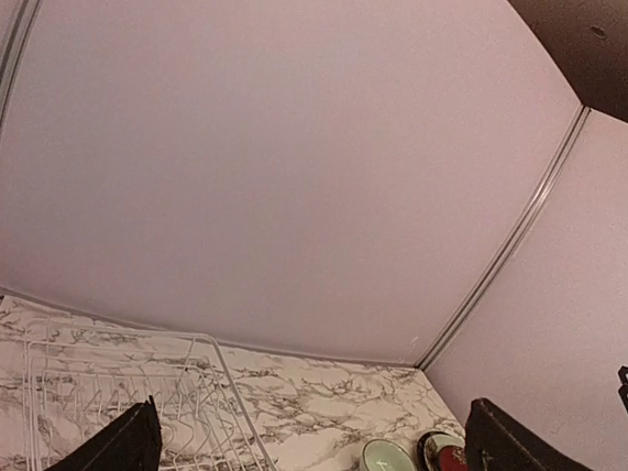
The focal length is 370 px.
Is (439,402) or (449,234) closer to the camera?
(449,234)

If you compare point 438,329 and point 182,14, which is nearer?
point 182,14

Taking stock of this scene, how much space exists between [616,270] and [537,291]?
9.16 inches

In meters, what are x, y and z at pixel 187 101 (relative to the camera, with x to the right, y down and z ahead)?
(-0.199, -0.211, 0.537)

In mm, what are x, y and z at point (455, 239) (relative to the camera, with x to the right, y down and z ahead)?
(359, 10, 894)

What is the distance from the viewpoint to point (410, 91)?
2.166 ft

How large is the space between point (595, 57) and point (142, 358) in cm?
152.0

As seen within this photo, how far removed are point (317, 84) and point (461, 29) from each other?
0.33m

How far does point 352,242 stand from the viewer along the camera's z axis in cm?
78.1

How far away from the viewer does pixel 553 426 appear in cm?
70.4

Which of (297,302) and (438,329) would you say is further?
(438,329)

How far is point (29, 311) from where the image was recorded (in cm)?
52.7

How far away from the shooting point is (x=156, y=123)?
0.53 metres

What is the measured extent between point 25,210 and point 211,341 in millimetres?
455

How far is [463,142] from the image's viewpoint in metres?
0.76

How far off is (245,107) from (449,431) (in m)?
0.90

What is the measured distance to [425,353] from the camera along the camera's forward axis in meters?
1.09

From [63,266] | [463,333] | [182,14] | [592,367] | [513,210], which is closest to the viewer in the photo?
[182,14]

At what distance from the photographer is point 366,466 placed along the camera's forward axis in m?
0.59

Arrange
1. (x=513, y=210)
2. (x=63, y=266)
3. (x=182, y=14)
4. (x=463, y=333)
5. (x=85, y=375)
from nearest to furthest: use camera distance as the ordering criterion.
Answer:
(x=182, y=14), (x=85, y=375), (x=63, y=266), (x=513, y=210), (x=463, y=333)

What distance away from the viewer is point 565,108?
830 mm

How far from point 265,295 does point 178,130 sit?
0.38 metres

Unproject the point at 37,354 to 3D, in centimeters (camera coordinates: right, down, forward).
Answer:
(-45.0, 19.6, 46.9)
